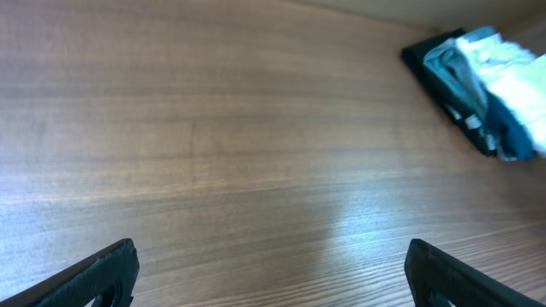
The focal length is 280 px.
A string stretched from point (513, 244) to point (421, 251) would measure 23.7 in.
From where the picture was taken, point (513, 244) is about 20.2 in away.
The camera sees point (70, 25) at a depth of 14.5 in.
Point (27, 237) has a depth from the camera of 10.6 in.
